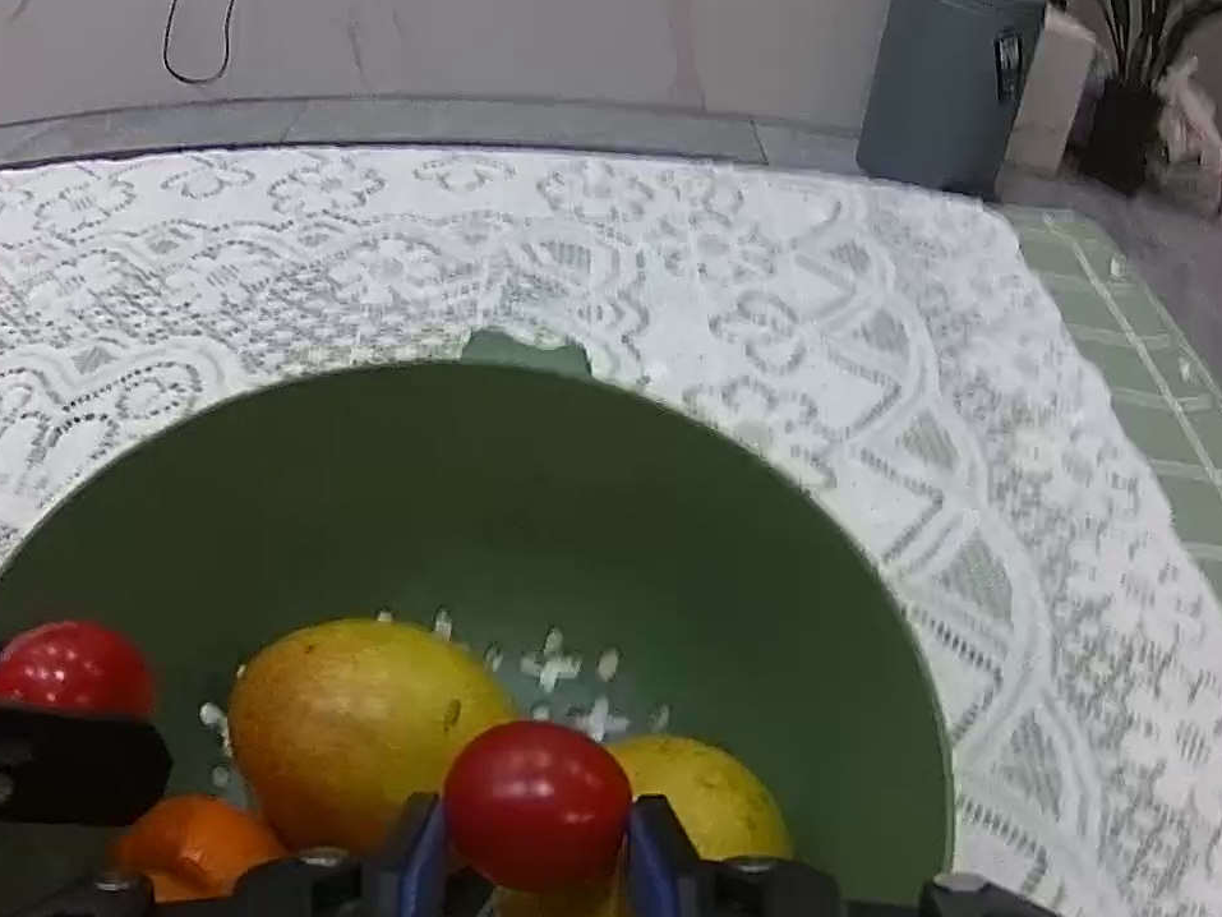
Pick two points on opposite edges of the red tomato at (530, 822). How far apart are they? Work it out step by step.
Physical size ~ 2.6 cm
Opposite edges: (516, 888), (552, 723)
Size in pixels = sqrt((552 - 516)**2 + (888 - 723)**2) = 169 px
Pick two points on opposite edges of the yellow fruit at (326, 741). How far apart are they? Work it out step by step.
Physical size ~ 5.5 cm
Opposite edges: (258, 807), (437, 636)
Size in pixels = sqrt((437 - 258)**2 + (807 - 636)**2) = 248 px
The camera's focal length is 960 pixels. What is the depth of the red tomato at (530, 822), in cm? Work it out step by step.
Depth = focal length * physical size / size in pixels = 960 * 2.6 / 169 = 14.8 cm
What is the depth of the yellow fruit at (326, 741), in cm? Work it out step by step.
Depth = focal length * physical size / size in pixels = 960 * 5.5 / 248 = 21.3 cm
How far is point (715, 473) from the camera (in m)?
0.220
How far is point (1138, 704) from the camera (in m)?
0.271
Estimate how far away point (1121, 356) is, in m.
0.405
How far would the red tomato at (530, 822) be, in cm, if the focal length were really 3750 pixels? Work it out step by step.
Depth = focal length * physical size / size in pixels = 3750 * 2.6 / 169 = 57.7 cm
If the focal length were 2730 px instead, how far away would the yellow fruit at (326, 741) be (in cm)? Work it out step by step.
Depth = focal length * physical size / size in pixels = 2730 * 5.5 / 248 = 60.5 cm
